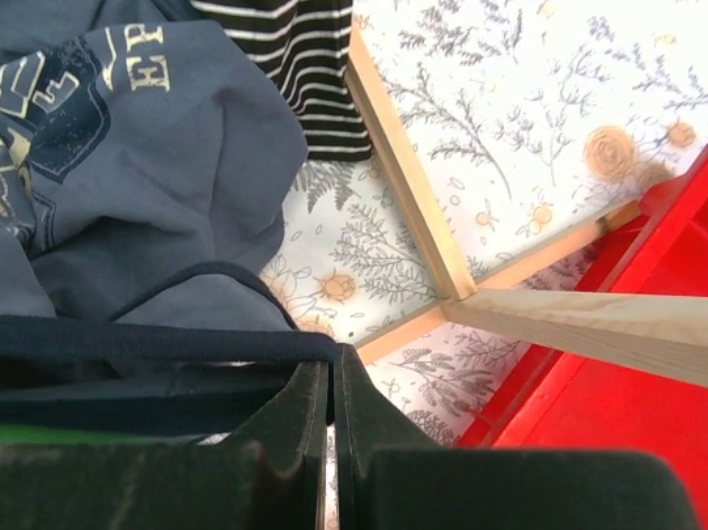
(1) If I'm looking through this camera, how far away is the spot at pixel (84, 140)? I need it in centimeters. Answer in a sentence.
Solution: Seen from the camera, the spot at pixel (84, 140) lies at a depth of 22.9 centimeters.
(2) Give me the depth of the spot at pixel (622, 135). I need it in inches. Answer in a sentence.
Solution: The z-distance from the camera to the spot at pixel (622, 135) is 14.4 inches.
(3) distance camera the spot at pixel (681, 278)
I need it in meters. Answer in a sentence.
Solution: From the viewpoint of this photo, the spot at pixel (681, 278) is 0.360 meters away.
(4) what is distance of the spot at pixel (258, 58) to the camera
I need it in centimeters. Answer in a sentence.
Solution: Relative to the camera, the spot at pixel (258, 58) sits at a depth of 24.8 centimeters.
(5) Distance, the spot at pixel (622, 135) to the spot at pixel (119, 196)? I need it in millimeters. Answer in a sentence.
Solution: Going straight from the spot at pixel (622, 135) to the spot at pixel (119, 196) covers 327 millimeters.
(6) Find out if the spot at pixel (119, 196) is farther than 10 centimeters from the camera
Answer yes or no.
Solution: Yes.
